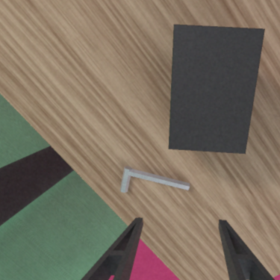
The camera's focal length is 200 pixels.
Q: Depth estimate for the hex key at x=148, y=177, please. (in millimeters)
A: 236 mm
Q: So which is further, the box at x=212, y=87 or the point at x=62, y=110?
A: the point at x=62, y=110
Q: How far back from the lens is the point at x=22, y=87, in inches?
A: 9.8 in
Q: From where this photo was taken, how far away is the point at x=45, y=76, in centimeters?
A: 24.0 cm
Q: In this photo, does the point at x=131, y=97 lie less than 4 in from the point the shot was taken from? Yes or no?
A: no
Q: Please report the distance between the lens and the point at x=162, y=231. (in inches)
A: 10.3 in
